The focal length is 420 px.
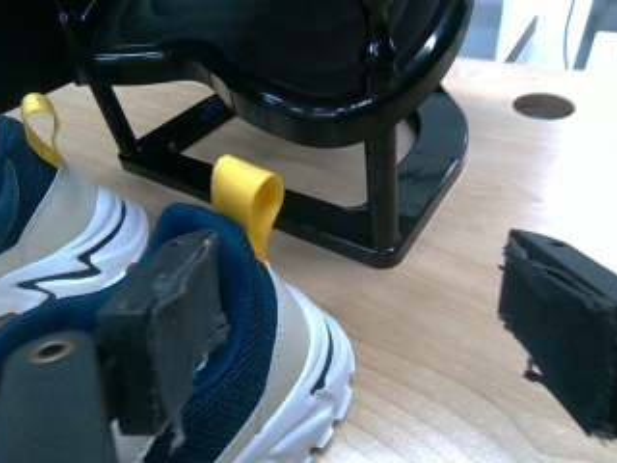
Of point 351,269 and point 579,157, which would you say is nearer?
point 351,269

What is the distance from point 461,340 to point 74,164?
0.365 meters

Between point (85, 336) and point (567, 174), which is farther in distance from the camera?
point (567, 174)

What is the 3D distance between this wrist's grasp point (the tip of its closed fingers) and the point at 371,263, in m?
0.139

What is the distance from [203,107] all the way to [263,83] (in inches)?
9.19

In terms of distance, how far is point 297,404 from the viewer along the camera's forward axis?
0.160m

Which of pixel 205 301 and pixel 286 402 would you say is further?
pixel 286 402

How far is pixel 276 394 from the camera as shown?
0.494 feet

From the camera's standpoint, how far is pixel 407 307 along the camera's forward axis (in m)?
0.225

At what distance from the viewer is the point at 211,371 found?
0.414 feet

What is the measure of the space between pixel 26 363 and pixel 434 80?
0.182m

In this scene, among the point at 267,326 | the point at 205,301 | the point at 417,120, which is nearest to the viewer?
the point at 205,301

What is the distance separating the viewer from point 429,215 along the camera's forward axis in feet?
0.884

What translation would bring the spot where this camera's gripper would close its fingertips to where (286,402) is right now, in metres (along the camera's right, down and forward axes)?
(-0.021, 0.058, 0.045)

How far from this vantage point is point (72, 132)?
44.3cm

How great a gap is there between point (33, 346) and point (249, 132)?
1.128 ft

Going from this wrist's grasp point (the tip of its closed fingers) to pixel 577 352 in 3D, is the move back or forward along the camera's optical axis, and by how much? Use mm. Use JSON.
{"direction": "back", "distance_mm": 40}

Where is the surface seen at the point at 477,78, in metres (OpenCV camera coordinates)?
(0.168, -0.153, 0.410)

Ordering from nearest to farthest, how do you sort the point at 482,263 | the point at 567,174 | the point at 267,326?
the point at 267,326 < the point at 482,263 < the point at 567,174

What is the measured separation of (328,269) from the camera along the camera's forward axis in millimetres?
253

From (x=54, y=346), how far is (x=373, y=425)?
0.493 ft

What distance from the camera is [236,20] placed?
0.827 feet

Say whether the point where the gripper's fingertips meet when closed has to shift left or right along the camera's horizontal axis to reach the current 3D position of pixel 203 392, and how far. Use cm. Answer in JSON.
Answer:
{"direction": "left", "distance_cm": 4.3}

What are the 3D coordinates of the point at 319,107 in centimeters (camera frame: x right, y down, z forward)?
(0.5, -5.5, 18.7)

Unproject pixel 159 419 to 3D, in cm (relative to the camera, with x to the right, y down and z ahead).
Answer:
(-2.5, 3.1, 7.0)

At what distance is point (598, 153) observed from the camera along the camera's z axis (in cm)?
29.9

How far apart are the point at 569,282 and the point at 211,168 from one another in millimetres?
293
